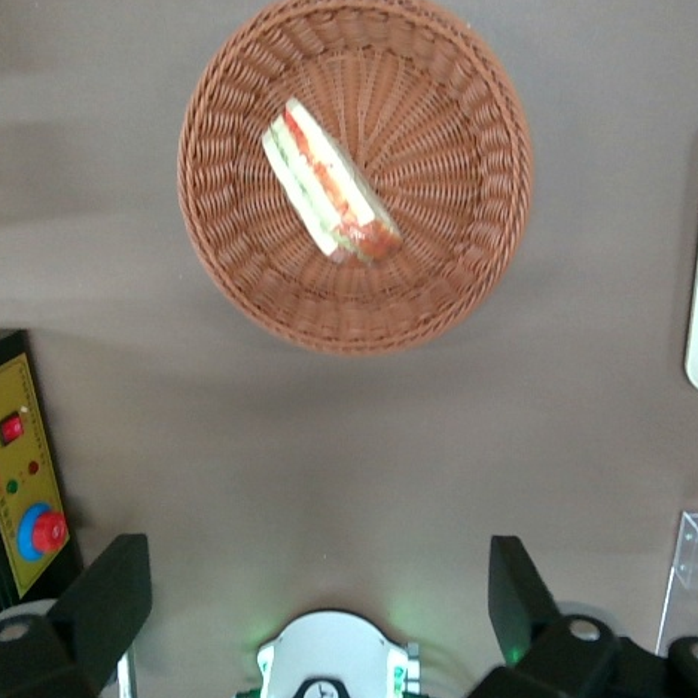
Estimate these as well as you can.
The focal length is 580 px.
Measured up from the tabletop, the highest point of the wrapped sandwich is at 0.13 m.
